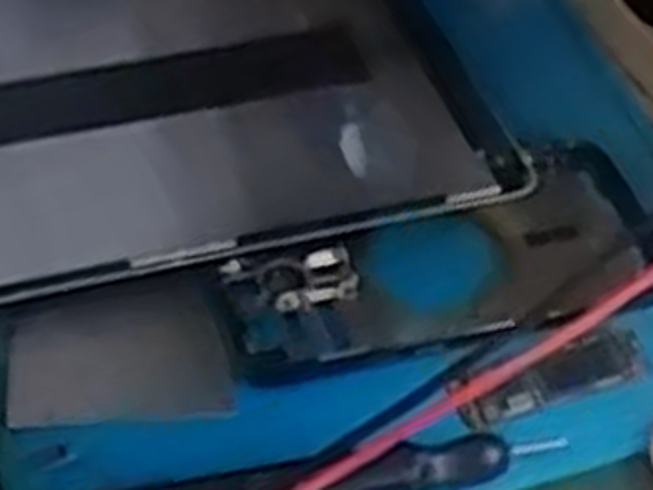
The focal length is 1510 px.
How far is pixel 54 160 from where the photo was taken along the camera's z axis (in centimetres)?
51.2

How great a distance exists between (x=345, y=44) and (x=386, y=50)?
1.7cm

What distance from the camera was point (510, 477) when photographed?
43.3 centimetres

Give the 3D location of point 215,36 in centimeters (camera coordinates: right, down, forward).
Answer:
(-4.1, -7.6, 55.5)

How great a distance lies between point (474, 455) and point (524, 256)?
0.303ft

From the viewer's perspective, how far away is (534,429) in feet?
1.46

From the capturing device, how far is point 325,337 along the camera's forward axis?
0.47 metres

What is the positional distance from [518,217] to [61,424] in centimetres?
16.5

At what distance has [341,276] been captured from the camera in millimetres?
477

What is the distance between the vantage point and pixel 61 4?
0.56 meters

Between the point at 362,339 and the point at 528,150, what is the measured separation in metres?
0.10

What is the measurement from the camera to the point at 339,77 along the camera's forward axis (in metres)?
0.53

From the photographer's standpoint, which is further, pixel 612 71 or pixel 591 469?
pixel 612 71

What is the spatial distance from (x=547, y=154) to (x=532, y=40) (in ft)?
0.19

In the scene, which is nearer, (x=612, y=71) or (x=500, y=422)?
(x=500, y=422)

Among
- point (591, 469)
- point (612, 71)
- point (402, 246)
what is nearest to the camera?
point (591, 469)

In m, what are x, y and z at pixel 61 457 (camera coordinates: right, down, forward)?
(-0.075, 0.060, 0.432)

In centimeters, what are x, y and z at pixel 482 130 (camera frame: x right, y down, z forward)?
(5.2, -3.8, 50.1)

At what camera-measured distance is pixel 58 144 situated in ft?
1.68

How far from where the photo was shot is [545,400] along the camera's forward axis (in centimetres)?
45.1

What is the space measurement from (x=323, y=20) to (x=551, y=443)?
19.5 cm

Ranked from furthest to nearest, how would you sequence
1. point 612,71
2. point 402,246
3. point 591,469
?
point 612,71 → point 402,246 → point 591,469
